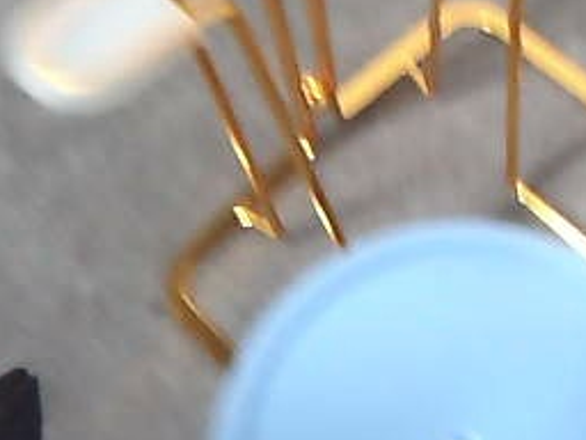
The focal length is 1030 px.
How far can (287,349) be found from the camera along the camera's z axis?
0.124m

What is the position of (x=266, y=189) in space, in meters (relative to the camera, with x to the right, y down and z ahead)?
(-0.007, -0.009, 0.293)

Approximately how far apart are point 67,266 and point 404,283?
0.189 metres

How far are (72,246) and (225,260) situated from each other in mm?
44

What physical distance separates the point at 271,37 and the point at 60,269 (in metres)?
0.091

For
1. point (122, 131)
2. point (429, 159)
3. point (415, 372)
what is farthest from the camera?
point (122, 131)

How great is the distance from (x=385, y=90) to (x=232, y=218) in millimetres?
58

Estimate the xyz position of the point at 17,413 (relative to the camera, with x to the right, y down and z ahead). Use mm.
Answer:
(-31, 22, 122)

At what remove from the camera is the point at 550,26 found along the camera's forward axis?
11.83 inches

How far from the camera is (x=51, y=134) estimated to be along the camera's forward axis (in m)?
0.315

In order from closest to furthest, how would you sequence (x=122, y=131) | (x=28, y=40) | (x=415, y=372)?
(x=415, y=372) < (x=28, y=40) < (x=122, y=131)

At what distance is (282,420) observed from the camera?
120 mm

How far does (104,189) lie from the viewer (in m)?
0.305

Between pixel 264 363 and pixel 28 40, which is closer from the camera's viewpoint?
pixel 264 363

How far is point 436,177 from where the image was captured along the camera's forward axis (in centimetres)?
28.8

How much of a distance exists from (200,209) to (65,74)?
0.151m

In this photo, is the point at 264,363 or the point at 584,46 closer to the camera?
the point at 264,363

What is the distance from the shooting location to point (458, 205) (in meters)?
0.283

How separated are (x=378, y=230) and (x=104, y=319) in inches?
3.08

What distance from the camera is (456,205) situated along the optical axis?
28.3cm

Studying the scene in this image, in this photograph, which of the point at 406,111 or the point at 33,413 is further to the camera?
the point at 406,111

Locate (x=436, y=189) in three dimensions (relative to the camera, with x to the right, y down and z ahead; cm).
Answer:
(4.0, -0.9, 28.6)

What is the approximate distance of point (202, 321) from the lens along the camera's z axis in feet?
0.930
